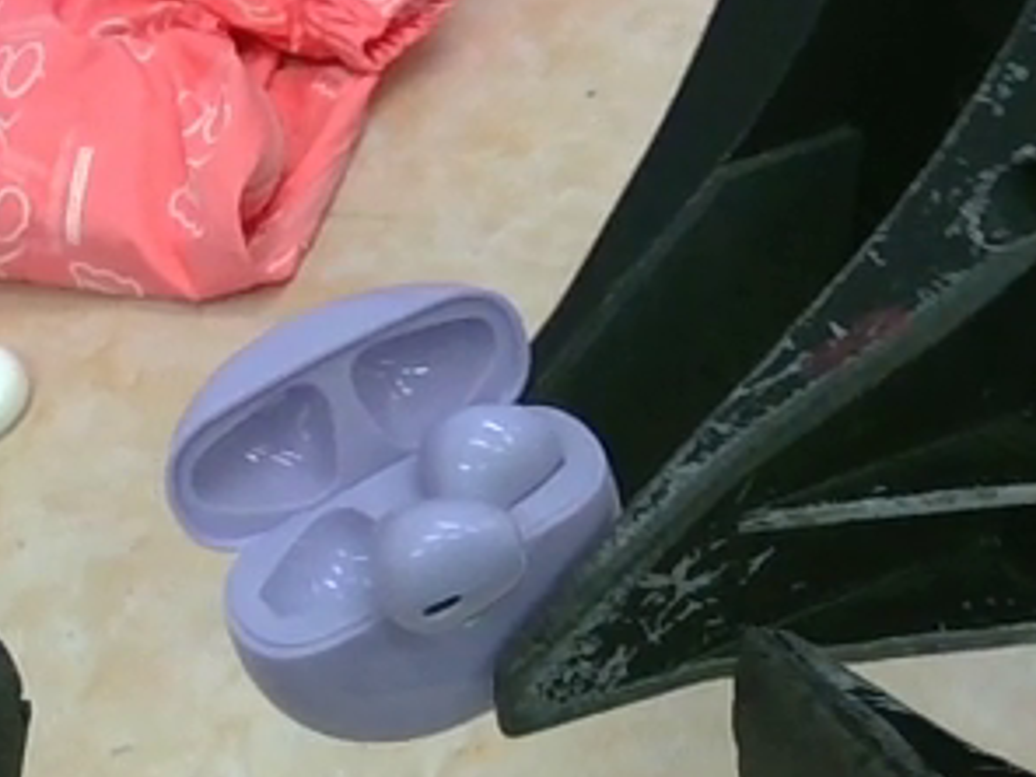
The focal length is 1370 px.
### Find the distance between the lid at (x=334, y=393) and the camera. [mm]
From where the picture was taken, the lid at (x=334, y=393) is about 157 millimeters away.

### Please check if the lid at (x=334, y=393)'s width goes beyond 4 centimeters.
No.

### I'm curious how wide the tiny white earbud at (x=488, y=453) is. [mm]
From the image, the width of the tiny white earbud at (x=488, y=453) is estimated at 11 millimeters.

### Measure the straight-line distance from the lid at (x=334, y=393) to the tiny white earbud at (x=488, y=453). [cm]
The direct distance between the lid at (x=334, y=393) and the tiny white earbud at (x=488, y=453) works out to 1.9 centimeters.

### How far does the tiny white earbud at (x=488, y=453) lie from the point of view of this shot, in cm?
The camera sees the tiny white earbud at (x=488, y=453) at a depth of 15.4 centimeters.

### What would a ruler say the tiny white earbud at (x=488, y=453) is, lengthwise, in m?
The true length of the tiny white earbud at (x=488, y=453), not its pixel size, is 0.016 meters.

